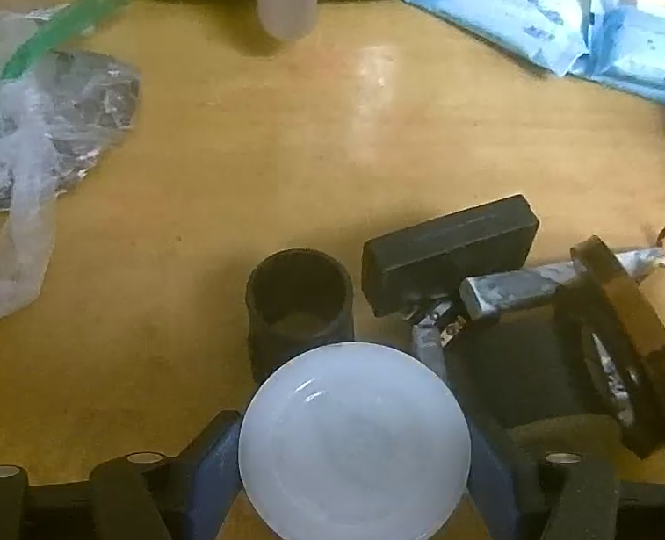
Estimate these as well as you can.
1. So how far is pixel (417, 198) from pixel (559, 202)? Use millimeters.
74
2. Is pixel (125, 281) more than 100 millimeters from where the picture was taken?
yes
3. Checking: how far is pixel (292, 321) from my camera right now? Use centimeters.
23.7
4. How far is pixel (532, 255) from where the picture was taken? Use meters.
0.300
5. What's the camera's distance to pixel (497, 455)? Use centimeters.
11.3
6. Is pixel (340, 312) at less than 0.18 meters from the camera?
no
